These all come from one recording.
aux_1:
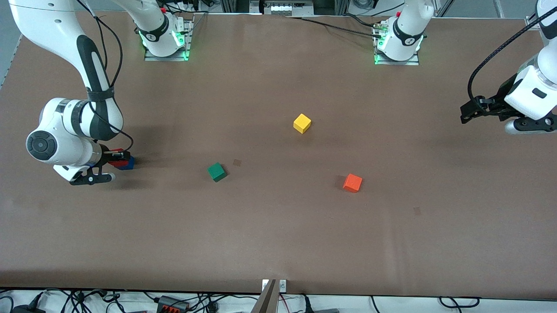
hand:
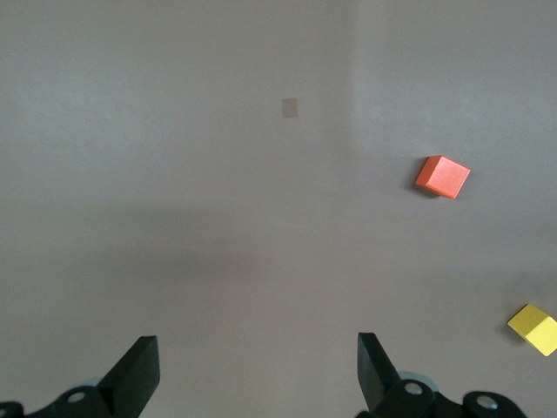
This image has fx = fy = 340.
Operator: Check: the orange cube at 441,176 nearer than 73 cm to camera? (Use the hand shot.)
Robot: Yes.
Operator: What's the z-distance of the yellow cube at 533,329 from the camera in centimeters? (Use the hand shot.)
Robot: 52
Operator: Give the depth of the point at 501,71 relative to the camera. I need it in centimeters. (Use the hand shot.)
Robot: 51
